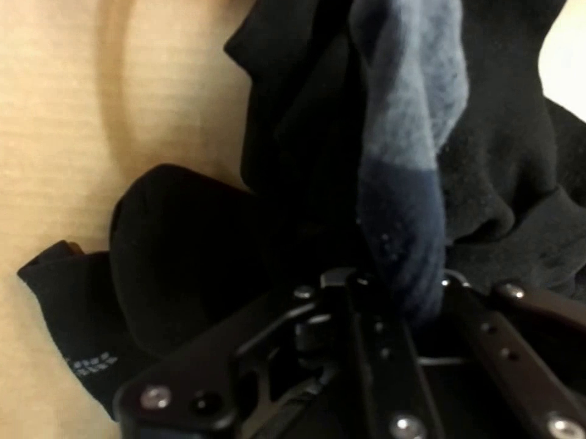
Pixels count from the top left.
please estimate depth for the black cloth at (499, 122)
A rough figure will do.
Roughly 0.17 meters.
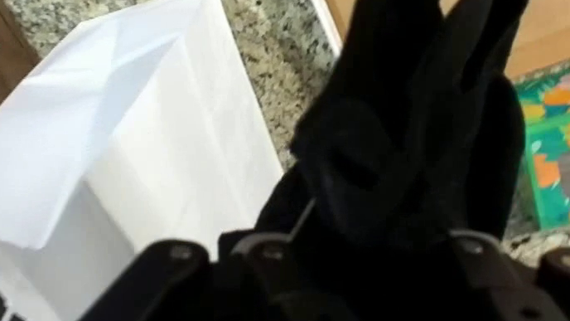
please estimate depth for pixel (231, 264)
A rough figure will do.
Roughly 0.12 meters.
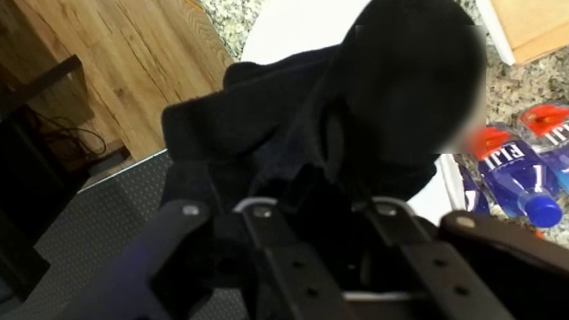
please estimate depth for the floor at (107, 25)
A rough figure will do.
Roughly 1.49 meters.
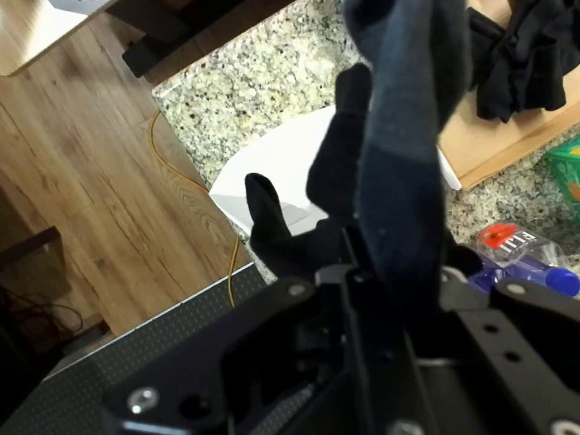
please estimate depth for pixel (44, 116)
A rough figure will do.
Roughly 1.49 meters.
